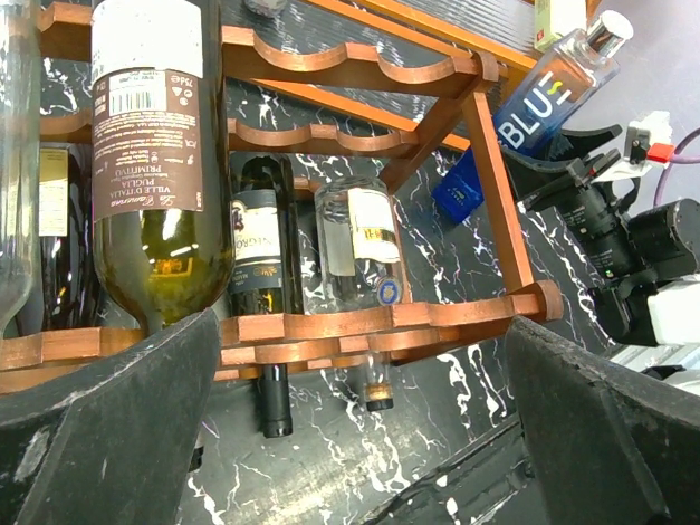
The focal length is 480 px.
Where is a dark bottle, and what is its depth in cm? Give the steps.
Position in the image: (160, 122)
Edge pixels: (94, 161), (227, 157)
Size in pixels = sqrt((227 - 94)^2 + (161 - 157)^2) = 133 px
Real size: about 6.8 cm
Distance = focal length * real size / size in pixels = 480 * 6.8 / 133 = 24.5 cm
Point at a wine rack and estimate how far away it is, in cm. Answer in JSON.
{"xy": [310, 337], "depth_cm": 30.4}
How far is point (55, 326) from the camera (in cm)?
40.9
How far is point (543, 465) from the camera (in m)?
0.116
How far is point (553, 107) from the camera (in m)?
0.478
